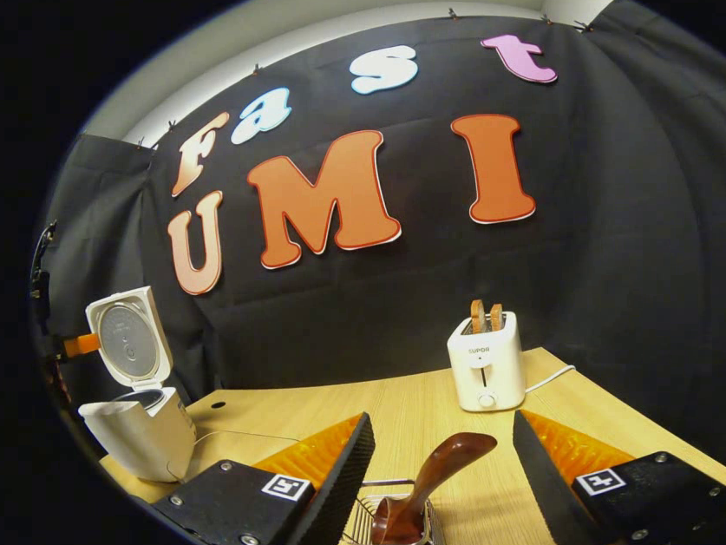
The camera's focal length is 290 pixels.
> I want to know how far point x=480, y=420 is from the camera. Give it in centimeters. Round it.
36
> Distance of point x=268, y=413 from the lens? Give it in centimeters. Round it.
59
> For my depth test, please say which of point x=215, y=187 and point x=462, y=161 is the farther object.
point x=215, y=187
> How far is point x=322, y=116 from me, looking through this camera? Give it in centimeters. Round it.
62
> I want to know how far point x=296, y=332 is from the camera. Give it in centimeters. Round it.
70
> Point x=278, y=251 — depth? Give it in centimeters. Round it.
68
